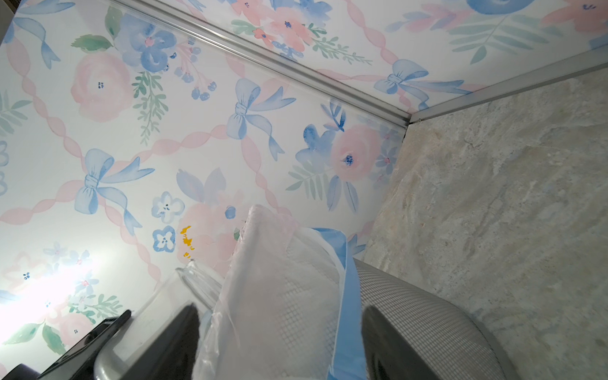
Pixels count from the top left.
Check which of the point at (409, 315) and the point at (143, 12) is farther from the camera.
point at (143, 12)
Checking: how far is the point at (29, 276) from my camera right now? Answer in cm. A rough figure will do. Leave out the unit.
52
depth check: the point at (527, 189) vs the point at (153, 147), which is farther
point at (153, 147)
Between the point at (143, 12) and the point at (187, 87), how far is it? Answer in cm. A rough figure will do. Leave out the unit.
19
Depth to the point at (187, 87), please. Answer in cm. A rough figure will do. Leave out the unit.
57
